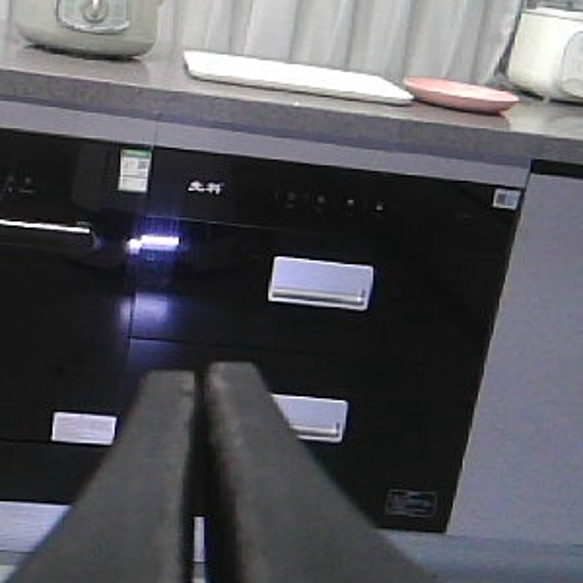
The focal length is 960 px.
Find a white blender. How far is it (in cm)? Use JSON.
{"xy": [576, 22], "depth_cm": 188.6}
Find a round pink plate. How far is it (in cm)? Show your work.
Location: (445, 94)
Edges: (404, 86), (509, 104)
Span in the image = √((509 - 404)² + (104 - 86)²) = 107 px
Real span ≈ 17.5 cm
Distance from the camera = focal length · real span / span in the image = 960 · 17.5 / 107 = 157.0 cm
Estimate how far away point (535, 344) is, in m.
1.586
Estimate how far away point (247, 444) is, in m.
0.094
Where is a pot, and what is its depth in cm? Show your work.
Location: (74, 8)
Edges: (14, 0), (156, 20)
Span in the image = √((156 - 14)² + (20 - 0)²) = 143 px
Real span ≈ 24.0 cm
Distance from the camera = focal length · real span / span in the image = 960 · 24.0 / 143 = 161.1 cm
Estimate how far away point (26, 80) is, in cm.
138.9
